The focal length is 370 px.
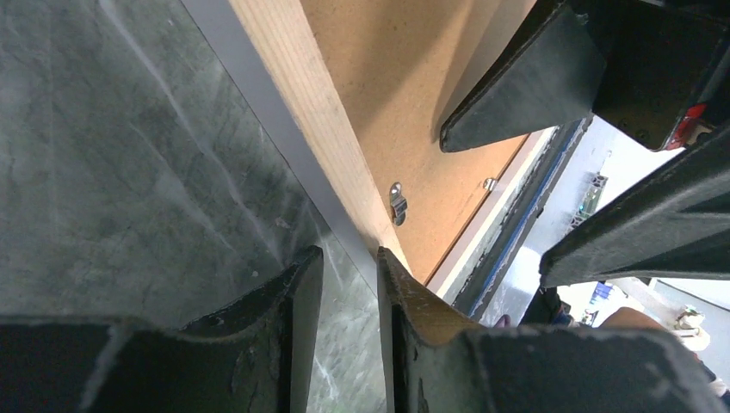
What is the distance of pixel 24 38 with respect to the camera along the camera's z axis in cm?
6.5

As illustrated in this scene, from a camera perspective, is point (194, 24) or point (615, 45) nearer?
point (194, 24)

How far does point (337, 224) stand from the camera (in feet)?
0.477

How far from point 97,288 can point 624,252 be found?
0.139 m

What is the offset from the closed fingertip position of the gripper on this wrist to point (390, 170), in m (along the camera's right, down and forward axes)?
(0.017, -0.033, 0.002)

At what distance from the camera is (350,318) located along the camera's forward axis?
0.655 ft

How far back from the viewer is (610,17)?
0.143 meters

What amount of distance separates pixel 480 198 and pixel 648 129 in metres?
0.110

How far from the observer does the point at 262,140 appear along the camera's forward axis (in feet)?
0.366

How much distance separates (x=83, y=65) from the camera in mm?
72

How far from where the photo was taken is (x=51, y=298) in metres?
0.084

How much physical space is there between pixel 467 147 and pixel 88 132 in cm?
13.6

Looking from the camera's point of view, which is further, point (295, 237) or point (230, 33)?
point (295, 237)

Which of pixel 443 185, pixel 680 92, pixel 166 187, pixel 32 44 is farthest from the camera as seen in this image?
pixel 443 185

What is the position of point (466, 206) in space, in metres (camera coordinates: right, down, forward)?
(0.065, -0.002, 0.235)

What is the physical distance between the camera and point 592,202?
0.892m

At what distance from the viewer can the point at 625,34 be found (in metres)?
0.150

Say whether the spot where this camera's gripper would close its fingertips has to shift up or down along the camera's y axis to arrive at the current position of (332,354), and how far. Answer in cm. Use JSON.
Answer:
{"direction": "down", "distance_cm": 6.1}

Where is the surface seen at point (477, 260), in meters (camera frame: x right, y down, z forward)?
(0.106, 0.048, 0.347)

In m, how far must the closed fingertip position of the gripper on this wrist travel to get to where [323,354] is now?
0.074

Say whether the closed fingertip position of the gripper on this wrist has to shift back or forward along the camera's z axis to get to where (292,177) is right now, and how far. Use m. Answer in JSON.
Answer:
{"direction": "back", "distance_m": 0.022}

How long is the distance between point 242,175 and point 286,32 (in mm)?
45

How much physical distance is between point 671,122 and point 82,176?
0.192 metres

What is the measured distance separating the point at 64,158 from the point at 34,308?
3.5cm

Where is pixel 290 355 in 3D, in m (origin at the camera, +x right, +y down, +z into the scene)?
(-0.017, 0.034, 0.086)

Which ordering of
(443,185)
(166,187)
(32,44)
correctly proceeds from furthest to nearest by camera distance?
(443,185), (166,187), (32,44)

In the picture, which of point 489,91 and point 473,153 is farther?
point 473,153
